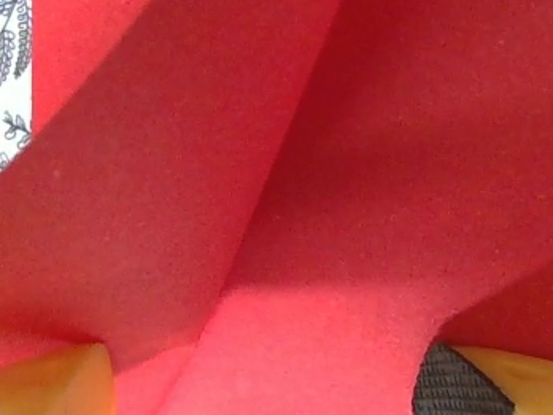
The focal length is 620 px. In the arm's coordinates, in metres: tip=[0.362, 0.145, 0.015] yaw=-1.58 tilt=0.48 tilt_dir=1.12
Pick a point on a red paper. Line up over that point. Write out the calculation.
Red paper: at (466, 172)
Going straight down, the gripper lands at: (296, 349)
Offset right in the picture ≈ 0.025 m
Offset up in the picture ≈ 0.032 m
Picture right, in the arm's axes = (cos(yaw), sin(yaw)) = (cos(-1.58), sin(-1.58)) = (-0.009, -1.000)
Picture up, in the arm's axes = (-sin(yaw), cos(yaw)) = (1.000, -0.009)
Move = offset right × picture right + offset up × picture up = 0.025 × (-0.009, -1.000) + 0.032 × (1.000, -0.009) = (0.032, -0.025) m
Target = tip + move = (0.362, 0.145) + (0.032, -0.025) = (0.394, 0.120) m
Length of the move = √(0.032² + (-0.025)²) = 0.041 m
Lined up before the move (within 0.02 m)? 0.041 ≥ 0.02, so no
